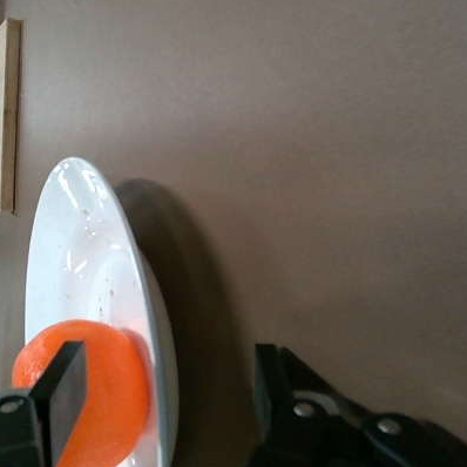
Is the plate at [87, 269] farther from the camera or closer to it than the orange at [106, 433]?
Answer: Farther.
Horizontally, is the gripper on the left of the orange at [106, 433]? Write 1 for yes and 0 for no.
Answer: 0
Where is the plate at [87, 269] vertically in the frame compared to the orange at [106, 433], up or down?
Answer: Up.
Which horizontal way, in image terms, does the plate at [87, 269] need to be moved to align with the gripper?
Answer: Right.
